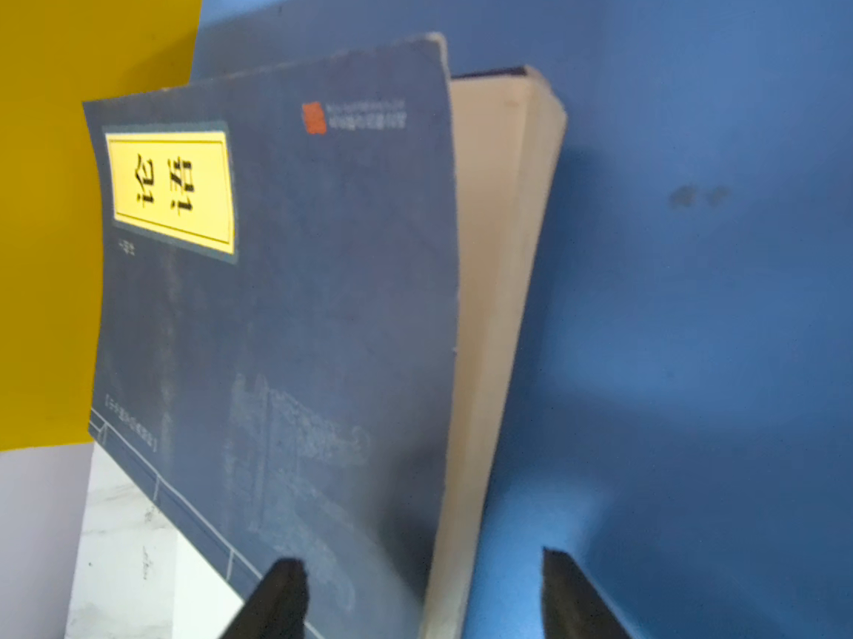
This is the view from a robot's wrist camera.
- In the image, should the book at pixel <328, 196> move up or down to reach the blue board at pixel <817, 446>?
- down
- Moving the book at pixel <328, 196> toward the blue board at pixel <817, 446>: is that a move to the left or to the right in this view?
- right
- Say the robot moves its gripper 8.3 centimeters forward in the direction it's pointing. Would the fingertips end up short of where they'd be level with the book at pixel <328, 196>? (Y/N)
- N
